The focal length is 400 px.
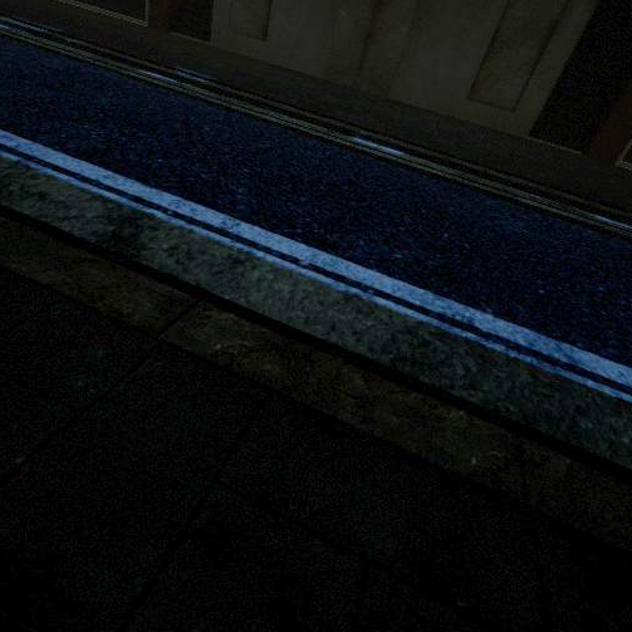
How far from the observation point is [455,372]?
1.68m

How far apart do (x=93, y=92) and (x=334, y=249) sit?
3.29 meters

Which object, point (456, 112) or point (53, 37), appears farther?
point (456, 112)

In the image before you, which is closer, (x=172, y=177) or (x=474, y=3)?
(x=172, y=177)

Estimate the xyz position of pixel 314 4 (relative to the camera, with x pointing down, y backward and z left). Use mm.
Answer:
(-6848, -8895, 52)

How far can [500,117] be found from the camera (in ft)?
29.4

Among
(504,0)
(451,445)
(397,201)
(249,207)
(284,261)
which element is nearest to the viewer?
(451,445)

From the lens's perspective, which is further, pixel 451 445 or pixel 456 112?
pixel 456 112

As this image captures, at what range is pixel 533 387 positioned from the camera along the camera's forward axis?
5.59 feet

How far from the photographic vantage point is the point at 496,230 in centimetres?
332

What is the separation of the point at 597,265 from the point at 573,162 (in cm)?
549

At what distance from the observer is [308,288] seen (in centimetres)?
188

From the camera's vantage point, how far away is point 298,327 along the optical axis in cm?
167

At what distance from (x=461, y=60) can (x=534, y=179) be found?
4932 millimetres

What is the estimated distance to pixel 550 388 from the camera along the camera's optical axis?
1.73m

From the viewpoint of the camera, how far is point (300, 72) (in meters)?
9.62

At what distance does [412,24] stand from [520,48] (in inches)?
86.5

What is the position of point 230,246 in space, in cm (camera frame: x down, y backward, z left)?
(-35, -201, 44)

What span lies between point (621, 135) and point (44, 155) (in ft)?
33.6

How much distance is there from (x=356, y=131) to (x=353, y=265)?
375 centimetres

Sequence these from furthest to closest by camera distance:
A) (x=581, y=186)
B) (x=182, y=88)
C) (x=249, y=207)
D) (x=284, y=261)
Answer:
(x=581, y=186), (x=182, y=88), (x=249, y=207), (x=284, y=261)

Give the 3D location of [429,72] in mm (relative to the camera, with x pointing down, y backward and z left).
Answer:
(-5273, -8915, -2413)

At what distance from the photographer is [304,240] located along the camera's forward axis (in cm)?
229
